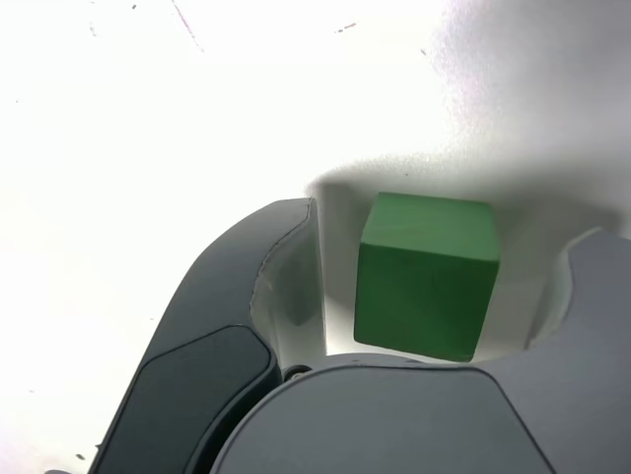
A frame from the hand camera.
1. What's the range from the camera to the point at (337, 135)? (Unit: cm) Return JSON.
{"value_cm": 14}
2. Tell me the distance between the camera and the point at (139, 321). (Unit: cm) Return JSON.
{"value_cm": 23}
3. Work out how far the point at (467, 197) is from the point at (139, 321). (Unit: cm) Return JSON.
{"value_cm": 20}
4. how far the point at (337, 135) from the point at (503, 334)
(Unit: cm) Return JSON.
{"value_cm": 11}
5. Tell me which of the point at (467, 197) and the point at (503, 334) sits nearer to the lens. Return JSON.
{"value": "point at (467, 197)"}
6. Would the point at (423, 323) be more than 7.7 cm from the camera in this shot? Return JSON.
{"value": true}
